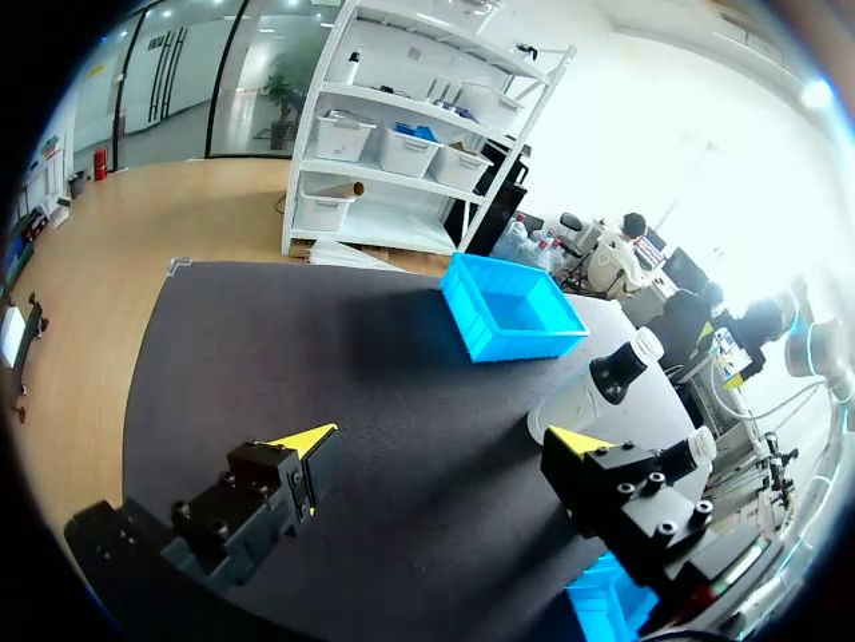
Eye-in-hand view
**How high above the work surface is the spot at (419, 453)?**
around 0 millimeters

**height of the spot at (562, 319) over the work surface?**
around 50 millimeters

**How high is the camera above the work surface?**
around 282 millimeters

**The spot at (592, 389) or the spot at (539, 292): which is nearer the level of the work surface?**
the spot at (539, 292)

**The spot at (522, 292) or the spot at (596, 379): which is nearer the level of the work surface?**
the spot at (522, 292)

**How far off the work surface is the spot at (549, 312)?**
around 36 millimeters

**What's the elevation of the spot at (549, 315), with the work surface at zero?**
around 32 millimeters

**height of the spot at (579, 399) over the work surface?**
around 97 millimeters

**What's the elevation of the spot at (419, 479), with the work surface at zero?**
around 0 millimeters

